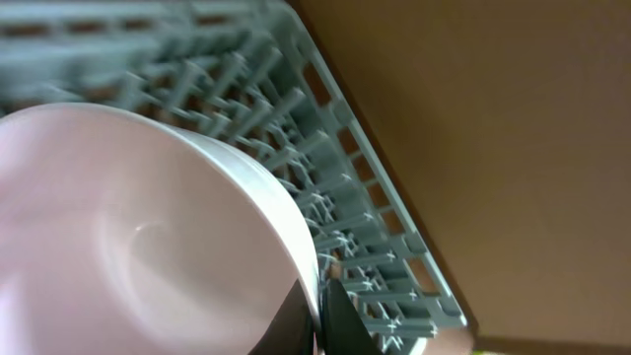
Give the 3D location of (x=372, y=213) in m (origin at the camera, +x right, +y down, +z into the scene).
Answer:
(0.077, 0.048, 0.414)

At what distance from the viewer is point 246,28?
380 mm

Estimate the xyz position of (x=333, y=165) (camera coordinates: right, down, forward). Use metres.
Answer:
(0.027, -0.015, 0.418)

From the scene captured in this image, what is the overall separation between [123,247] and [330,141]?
0.993 feet

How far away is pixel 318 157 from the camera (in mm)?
419

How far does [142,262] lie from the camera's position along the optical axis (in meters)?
0.140

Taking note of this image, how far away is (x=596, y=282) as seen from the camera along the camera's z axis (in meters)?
0.437

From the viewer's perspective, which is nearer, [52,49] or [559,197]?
[52,49]

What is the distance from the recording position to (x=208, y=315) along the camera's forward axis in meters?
0.140

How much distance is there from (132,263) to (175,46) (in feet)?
0.853

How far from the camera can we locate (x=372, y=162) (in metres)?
0.395

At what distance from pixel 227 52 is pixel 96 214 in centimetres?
31.2

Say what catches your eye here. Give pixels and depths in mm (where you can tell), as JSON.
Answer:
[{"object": "white bowl", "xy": [129, 237]}, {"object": "grey rack", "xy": [335, 148], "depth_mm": 413}]

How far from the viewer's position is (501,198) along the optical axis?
0.458 m

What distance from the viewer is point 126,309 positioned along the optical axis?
0.449 feet

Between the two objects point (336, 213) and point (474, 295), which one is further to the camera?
point (474, 295)

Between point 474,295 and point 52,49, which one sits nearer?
point 52,49

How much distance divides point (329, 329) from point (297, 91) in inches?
12.88
